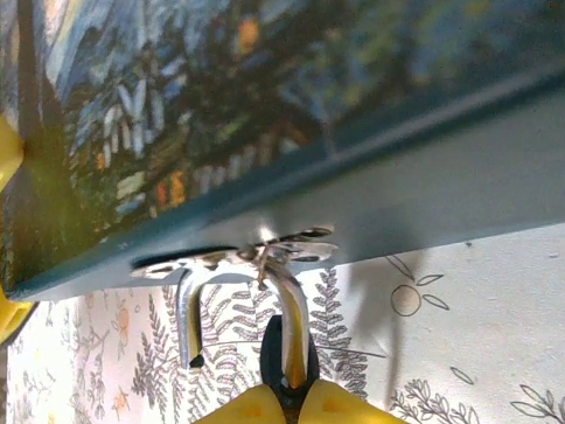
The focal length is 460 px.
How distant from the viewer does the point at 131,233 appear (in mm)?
66

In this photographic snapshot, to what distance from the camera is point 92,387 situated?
0.906 feet

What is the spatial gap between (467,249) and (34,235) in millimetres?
93

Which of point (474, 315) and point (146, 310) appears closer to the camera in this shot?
point (474, 315)

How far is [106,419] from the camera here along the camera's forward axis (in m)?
0.26

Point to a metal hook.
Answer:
(287,356)

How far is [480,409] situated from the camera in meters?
0.10

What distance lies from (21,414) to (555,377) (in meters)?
0.48

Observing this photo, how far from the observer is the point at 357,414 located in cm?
7.4

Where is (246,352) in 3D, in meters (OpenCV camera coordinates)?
(-0.013, 0.049, 0.159)

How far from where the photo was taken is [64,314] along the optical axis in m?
0.33

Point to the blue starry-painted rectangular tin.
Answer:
(258, 70)

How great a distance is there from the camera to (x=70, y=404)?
0.31 m

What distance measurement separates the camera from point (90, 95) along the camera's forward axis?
80mm

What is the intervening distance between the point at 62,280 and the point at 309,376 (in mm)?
52

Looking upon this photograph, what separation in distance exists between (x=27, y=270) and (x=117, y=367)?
0.17 meters

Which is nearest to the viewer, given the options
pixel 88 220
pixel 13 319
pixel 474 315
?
pixel 88 220

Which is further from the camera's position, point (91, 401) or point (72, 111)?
point (91, 401)

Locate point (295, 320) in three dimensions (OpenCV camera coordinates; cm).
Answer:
(0.3, 2.2, 9.0)
